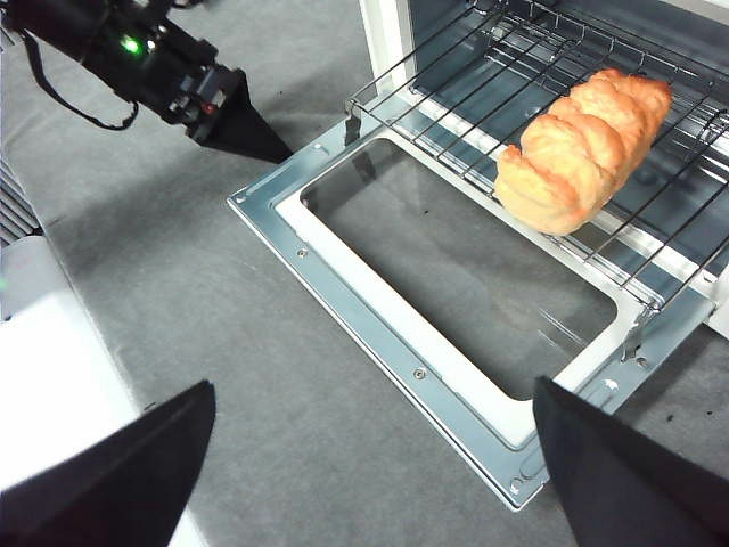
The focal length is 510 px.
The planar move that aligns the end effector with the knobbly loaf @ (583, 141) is 10.6 cm to the right and 3.9 cm up.
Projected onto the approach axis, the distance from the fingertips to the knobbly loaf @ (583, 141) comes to 16.4 cm.
